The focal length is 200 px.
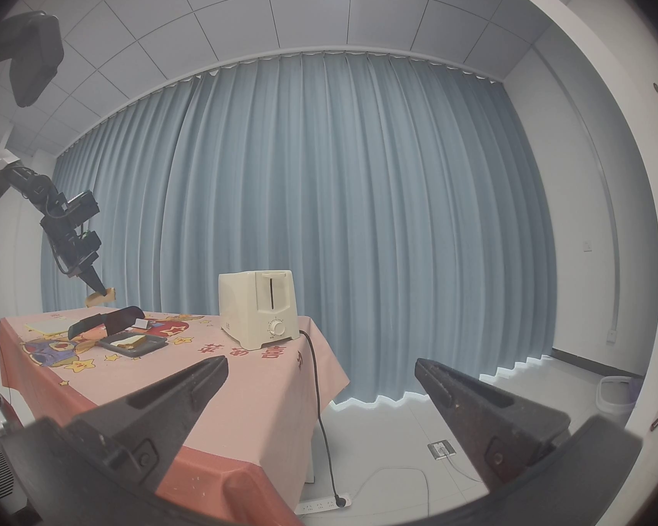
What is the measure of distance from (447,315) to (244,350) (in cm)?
122.5

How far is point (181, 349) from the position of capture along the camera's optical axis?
0.342m

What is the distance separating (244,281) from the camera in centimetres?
38.5

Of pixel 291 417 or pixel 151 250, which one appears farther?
pixel 151 250

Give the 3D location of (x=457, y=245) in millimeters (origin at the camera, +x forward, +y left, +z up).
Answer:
(1179, -835, 115)

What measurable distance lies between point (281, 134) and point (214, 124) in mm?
590

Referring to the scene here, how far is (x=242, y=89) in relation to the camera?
1260mm

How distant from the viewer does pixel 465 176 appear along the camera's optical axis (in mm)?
1190

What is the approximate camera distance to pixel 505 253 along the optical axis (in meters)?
1.156

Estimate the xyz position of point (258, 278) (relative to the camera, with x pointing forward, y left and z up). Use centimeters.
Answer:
(38.8, 14.1, -3.1)

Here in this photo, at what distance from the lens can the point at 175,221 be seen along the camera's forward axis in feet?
3.956

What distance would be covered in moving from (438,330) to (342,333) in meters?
0.615

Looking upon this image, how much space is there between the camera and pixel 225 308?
452mm

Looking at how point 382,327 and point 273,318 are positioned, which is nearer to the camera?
point 273,318

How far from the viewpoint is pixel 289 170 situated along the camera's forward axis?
122.2 cm

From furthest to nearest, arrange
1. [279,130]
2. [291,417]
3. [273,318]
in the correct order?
[279,130], [273,318], [291,417]

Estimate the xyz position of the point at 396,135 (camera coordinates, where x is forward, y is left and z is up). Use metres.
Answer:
(1.227, -0.472, 0.884)

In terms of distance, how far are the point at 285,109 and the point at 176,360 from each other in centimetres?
163.9

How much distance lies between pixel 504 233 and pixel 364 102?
4.541 ft

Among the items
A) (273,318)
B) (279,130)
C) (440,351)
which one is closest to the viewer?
(273,318)

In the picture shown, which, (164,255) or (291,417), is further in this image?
(164,255)

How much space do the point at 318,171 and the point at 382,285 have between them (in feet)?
2.712

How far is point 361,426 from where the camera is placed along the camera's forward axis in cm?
92.3
